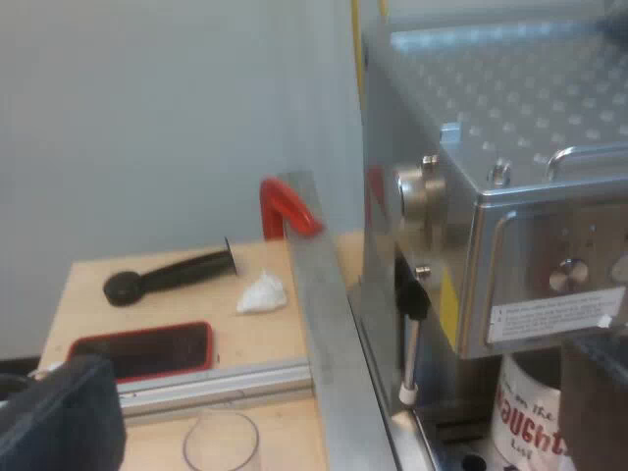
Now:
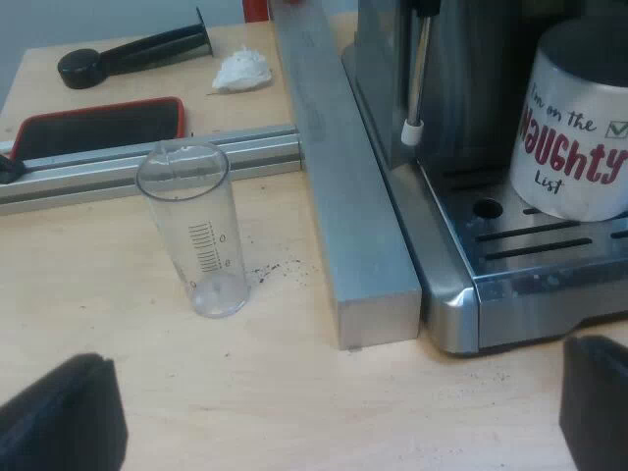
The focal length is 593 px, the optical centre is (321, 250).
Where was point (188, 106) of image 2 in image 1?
[215, 327]
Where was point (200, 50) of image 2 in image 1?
[226, 272]
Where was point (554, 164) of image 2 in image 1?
[525, 437]
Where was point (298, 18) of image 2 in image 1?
[311, 251]
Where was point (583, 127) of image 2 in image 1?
[545, 416]
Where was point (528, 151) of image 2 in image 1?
[504, 421]
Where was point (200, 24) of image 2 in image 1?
[227, 250]
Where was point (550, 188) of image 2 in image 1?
[524, 454]
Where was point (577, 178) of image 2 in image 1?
[544, 450]
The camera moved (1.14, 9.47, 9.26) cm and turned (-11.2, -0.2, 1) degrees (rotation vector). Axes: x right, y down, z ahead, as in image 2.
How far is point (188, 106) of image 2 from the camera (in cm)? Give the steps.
In image 1: (215, 327)
Lens distortion: small
Corrected for the turn = (215, 327) rotated by (11.2, 0.2, -1) degrees = (218, 212)
Disparity in y = 212 - 106 = 106 px
Pixels from centre = 212 - 250 = -38 px
Depth = (focal length × move down - pixels from centre × move ahead) / disparity = (593 × 9.47 - (-38) × 9.26) / 106 = (5615.71 - (-351.88)) / 106 = 5967.59 / 106 = 56.3 cm
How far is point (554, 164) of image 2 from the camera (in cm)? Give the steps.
In image 1: (525, 437)
Lens distortion: small
Corrected for the turn = (525, 437) rotated by (11.2, 0.2, -1) degrees = (521, 312)
Disparity in y = 312 - 164 = 148 px
Pixels from centre = 312 - 250 = 62 px
Depth = (focal length × move down - pixels from centre × move ahead) / disparity = (593 × 9.47 - 62 × 9.26) / 148 = (5615.71 - 574.12) / 148 = 5041.59 / 148 = 34.1 cm
